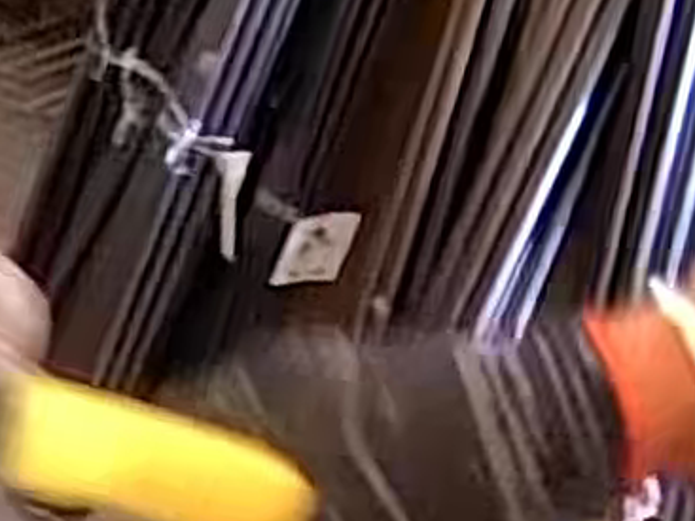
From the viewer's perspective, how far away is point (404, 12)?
4.475 feet

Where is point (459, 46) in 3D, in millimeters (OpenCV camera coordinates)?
(105, -204, 1376)

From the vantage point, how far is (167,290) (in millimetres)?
1375

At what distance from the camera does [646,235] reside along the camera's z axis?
1223 millimetres

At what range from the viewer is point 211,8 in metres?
1.356

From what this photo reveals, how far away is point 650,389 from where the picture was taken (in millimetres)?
384

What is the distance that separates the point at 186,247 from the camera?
4.529ft

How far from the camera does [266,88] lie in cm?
137.2

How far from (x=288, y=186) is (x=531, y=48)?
12.77 inches

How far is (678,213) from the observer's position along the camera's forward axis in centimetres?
122.1

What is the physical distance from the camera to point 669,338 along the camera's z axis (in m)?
0.389

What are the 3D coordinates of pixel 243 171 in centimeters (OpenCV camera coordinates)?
(-10.2, -8.7, 138.5)

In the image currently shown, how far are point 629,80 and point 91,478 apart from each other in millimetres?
903

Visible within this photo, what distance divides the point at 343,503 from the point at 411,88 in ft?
3.490

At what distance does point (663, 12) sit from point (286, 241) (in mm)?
439

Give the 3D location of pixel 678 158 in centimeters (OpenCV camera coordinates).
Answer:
(26.8, -8.3, 120.3)

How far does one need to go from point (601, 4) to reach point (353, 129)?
318 millimetres
